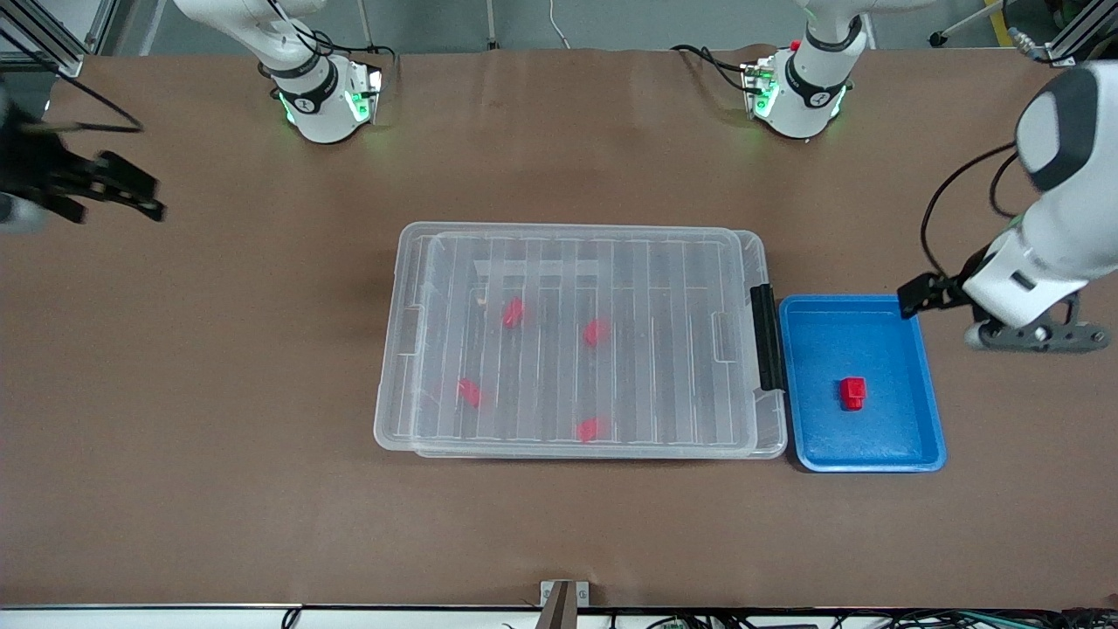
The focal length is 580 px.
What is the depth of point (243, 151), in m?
1.298
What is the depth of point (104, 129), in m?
1.322
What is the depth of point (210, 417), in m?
1.084
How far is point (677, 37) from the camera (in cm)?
248.4
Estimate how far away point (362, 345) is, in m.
1.138
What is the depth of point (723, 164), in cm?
126.5
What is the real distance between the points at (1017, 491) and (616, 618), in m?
0.738
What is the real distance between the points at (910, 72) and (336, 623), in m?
1.668
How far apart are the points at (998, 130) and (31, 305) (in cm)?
208.9
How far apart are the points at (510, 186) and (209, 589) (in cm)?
93.4
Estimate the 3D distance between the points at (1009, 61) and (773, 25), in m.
1.331
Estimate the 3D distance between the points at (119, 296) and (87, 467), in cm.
34.3
